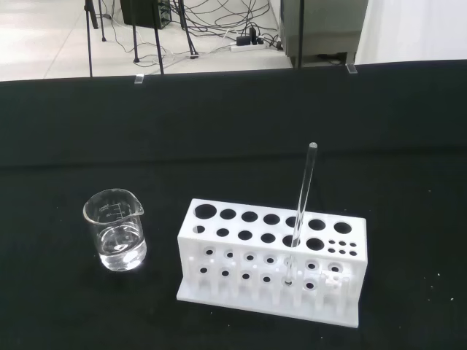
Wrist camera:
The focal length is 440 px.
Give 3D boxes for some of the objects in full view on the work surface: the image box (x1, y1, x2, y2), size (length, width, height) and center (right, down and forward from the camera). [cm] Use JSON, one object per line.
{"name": "glass beaker", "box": [83, 189, 147, 271], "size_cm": [7.0, 6.8, 9.1], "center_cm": [-15.7, 7.8, 61.5]}

